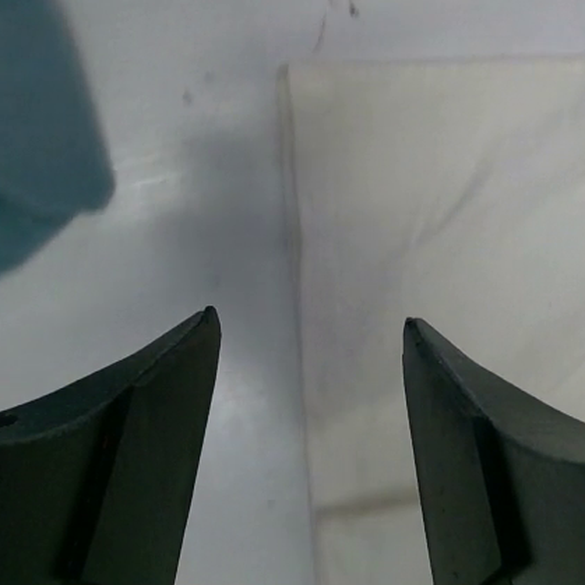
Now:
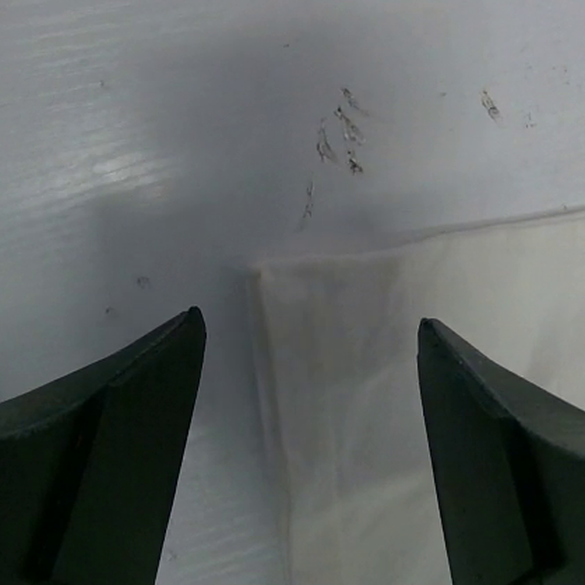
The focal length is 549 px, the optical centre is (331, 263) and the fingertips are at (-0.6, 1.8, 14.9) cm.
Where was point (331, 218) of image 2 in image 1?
[337, 46]
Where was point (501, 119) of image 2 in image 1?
out of view
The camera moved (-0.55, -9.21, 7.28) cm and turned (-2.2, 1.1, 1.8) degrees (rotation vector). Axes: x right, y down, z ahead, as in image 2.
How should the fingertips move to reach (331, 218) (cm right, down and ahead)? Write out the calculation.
Match in image 1: (337, 46)
Lens distortion: small
Without the rotation = (337, 46) rotated by (2.2, -1.1, -1.8) degrees = (319, 21)
Disparity in y = 21 - 218 = -197 px
Pixels from centre = 21 - 263 = -242 px
Depth = (focal length · move down - pixels from centre · move ahead) / disparity = (549 · (-9.21) - (-242) · 7.28) / (-197) = (-5056.29 - (-1761.76)) / (-197) = -3294.53 / (-197) = 16.7 cm
Right of the camera = (x - centre x) · depth / focal length = (331 - 331) · 16.7 / 549 = 0.0 cm
Down from the camera = (y - centre y) · depth / focal length = (218 - 263) · 16.7 / 549 = -1.4 cm
From the fingertips = (right, down, depth) - fingertips = (0.0, -1.4, 16.7) - (-0.6, 1.8, 14.9) = (0.6, -3.2, 1.8) cm
Between the fingers? no
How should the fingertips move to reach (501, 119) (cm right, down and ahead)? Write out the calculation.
Match in image 1: out of view, so can't triangulate
Estimated depth ≈ 17.1 cm
Right of the camera = (x - centre x) · depth / focal length = (501 - 331) · 17.1 / 549 = 5.3 cm
Down from the camera = (y - centre y) · depth / focal length = (119 - 263) · 17.1 / 549 = -4.5 cm
From the fingertips = (right, down, depth) - fingertips = (5.3, -4.5, 17.1) - (-0.6, 1.8, 14.9) = (5.9, -6.3, 2.2) cm
Between the fingers? no
